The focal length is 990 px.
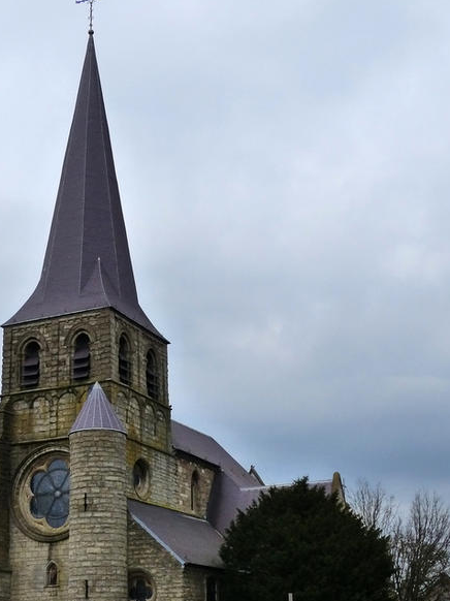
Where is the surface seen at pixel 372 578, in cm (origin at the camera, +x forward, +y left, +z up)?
(3603, -542, -1023)

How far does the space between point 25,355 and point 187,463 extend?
8.97m

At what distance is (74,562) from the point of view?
114ft

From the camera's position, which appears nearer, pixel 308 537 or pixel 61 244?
pixel 308 537

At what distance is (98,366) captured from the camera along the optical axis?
128ft

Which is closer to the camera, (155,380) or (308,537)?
(308,537)

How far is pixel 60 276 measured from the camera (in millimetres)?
42565

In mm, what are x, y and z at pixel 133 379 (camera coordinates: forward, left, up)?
(40746, 3789, -3273)

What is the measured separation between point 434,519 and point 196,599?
23.4 m

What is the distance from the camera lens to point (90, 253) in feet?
141

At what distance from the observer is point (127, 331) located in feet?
135

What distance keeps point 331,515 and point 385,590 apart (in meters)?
3.39

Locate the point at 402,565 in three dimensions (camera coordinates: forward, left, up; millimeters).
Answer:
(52672, -9510, -14214)

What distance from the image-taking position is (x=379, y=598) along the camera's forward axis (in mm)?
36219

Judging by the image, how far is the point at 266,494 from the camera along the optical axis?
42.7 metres

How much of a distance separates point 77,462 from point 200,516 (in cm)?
1064

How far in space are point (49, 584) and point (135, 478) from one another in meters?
5.40

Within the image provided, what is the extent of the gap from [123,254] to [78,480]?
12382mm

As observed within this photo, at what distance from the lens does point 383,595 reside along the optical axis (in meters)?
36.5

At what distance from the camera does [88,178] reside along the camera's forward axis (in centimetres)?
4447
